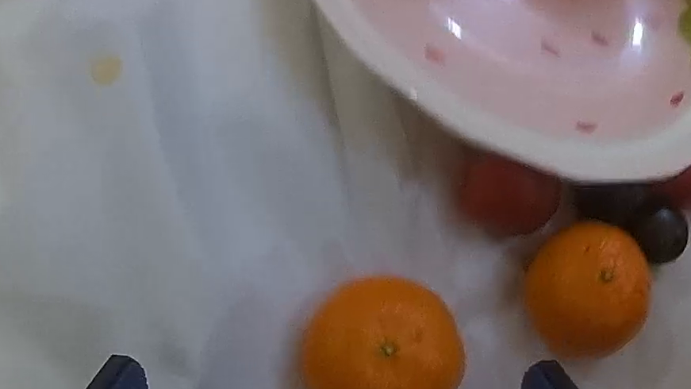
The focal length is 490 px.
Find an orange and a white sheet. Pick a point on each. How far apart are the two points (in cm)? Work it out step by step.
Orange: at (384, 358), depth: about 11.9 cm
White sheet: at (151, 161), depth: about 13.3 cm
Difference in the image plane: about 8.3 cm
Depth difference = 13.3 - 11.9 = 1.4 cm
Distance = sqrt(difference in the image plane^2 + depth difference^2) = sqrt(8.3^2 + 1.4^2) = 8.4 cm
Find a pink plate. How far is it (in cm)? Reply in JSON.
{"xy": [551, 57], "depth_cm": 16.5}
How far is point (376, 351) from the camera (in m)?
0.120
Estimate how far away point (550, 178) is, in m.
0.141
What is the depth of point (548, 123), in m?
0.150
